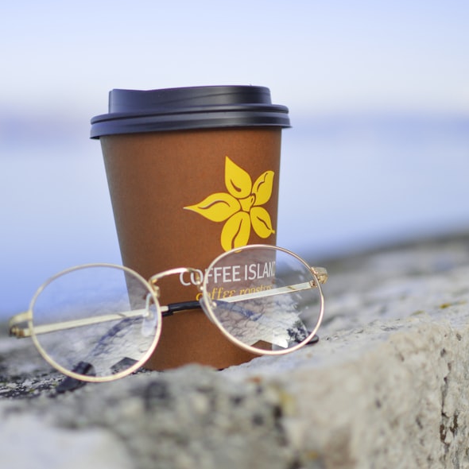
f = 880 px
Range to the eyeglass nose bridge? 384 millimeters.
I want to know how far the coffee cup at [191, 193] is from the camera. 381 millimeters.
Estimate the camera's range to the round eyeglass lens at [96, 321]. 364 millimeters.
